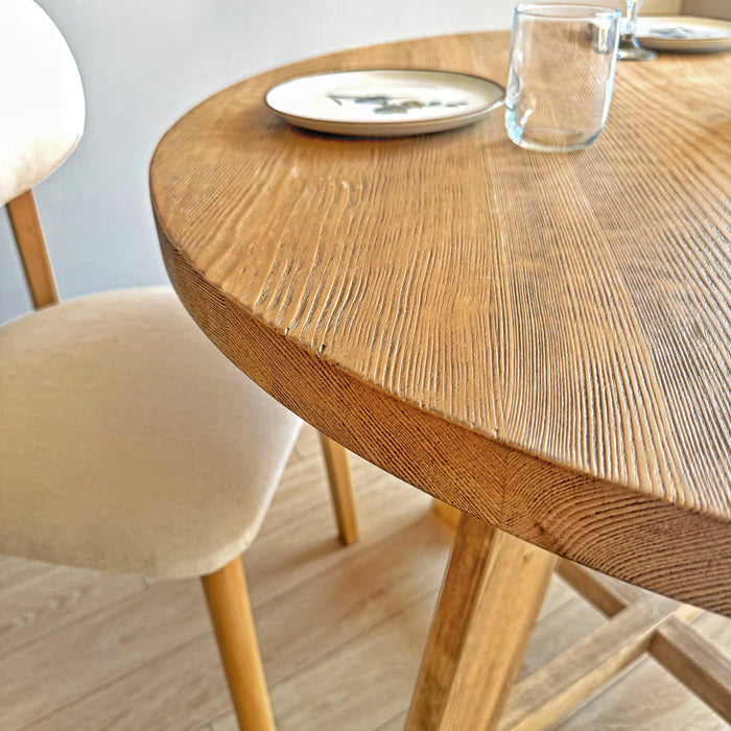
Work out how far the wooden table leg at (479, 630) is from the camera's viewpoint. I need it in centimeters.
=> ~92.4 centimetres
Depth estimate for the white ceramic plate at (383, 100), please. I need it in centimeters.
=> ~104.5 centimetres
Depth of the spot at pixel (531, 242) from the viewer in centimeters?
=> ~78.8 centimetres
